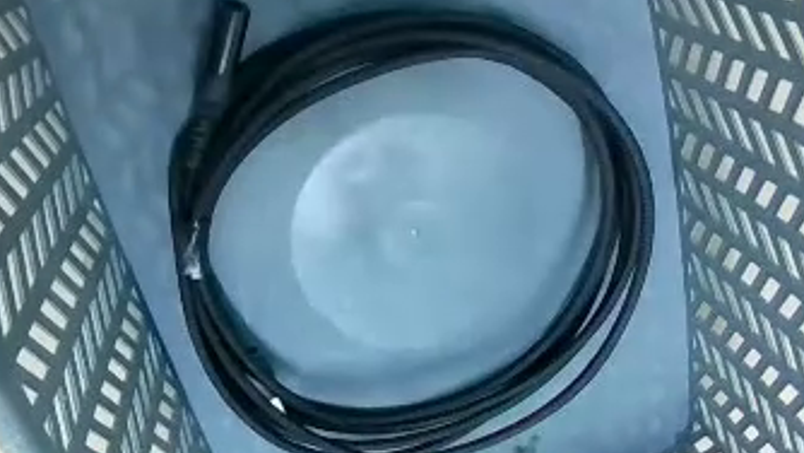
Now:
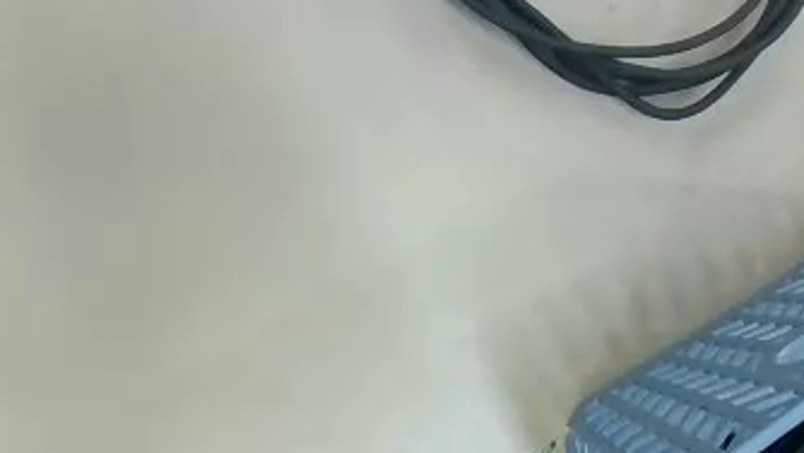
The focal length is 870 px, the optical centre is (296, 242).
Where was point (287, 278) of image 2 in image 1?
out of view
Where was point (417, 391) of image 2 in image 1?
out of view
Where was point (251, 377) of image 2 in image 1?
out of view
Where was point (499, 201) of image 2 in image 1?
out of view
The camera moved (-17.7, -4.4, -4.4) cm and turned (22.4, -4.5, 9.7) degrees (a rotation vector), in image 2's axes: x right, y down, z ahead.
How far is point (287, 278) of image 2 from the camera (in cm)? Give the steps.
Same point in image 1: out of view, so can't triangulate
Depth by eye ≈ 31.9 cm
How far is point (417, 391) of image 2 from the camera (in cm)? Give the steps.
Same point in image 1: out of view, so can't triangulate
Depth by eye ≈ 32.1 cm
